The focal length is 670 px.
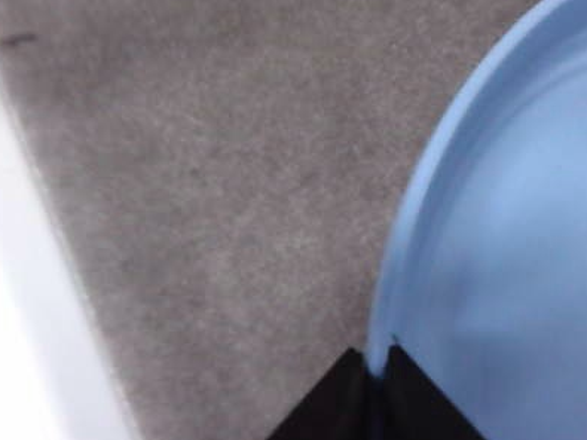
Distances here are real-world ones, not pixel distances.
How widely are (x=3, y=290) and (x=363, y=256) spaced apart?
9.3cm

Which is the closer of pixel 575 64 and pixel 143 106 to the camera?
pixel 575 64

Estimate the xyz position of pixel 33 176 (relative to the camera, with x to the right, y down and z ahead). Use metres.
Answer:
(-0.067, -0.012, 0.184)

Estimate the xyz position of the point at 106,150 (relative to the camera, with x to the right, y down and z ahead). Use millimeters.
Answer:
(-50, -19, 187)

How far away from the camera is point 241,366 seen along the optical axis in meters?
0.182

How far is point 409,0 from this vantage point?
19.6 cm

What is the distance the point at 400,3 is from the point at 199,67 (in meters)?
0.062

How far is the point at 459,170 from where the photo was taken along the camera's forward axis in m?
0.140

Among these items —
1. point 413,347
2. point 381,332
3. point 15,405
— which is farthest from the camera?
point 15,405

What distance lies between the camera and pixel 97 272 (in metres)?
0.182

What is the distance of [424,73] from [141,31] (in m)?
0.081

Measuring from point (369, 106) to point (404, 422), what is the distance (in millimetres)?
117

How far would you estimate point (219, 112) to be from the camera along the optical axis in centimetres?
19.0

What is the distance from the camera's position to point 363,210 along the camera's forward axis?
0.188 meters

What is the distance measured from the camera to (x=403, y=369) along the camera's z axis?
0.358ft

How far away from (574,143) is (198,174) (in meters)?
0.099

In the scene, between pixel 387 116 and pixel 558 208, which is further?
pixel 387 116

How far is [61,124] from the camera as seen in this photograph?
0.614 ft

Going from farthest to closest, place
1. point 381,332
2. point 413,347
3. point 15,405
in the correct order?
point 15,405 > point 413,347 > point 381,332

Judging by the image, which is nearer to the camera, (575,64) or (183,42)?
(575,64)

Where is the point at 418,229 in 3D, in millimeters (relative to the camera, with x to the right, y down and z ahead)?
(24, 2, 128)

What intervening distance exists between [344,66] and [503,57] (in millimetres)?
71

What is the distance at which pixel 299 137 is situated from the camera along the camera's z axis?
0.190 metres
